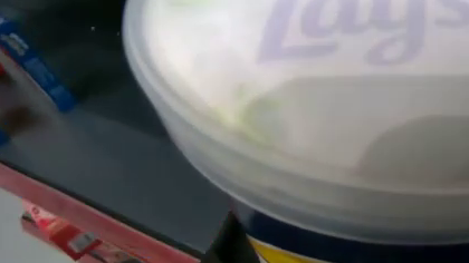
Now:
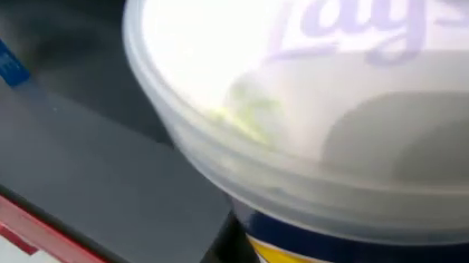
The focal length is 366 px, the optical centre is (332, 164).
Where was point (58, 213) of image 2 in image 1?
[110, 206]
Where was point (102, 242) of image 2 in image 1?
[147, 225]
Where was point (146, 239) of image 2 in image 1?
[182, 221]
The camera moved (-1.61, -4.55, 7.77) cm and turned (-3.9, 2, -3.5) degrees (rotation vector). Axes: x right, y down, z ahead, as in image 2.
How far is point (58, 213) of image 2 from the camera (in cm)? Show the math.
Same point in image 1: (110, 206)
Lens distortion: small
Corrected for the turn = (110, 206) rotated by (3.9, -2, 3.5) degrees = (92, 167)
Disparity in y = 167 − 213 = -46 px
Pixels from centre = 167 − 164 = 3 px
Depth = (focal length × move down − pixels from centre × move ahead) ÷ disparity = (366 × (-4.55) − 3 × 7.77) ÷ (-46) = (-1665.3 − 23.31) ÷ (-46) = -1688.61 ÷ (-46) = 36.7 cm
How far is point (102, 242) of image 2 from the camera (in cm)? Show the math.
Same point in image 1: (147, 225)
Lens distortion: small
Corrected for the turn = (147, 225) rotated by (3.9, -2, 3.5) degrees = (130, 189)
Disparity in y = 189 − 242 = -53 px
Pixels from centre = 189 − 164 = 25 px
Depth = (focal length × move down − pixels from centre × move ahead) ÷ disparity = (366 × (-4.55) − 25 × 7.77) ÷ (-53) = (-1665.3 − 194.25) ÷ (-53) = -1859.55 ÷ (-53) = 35.1 cm
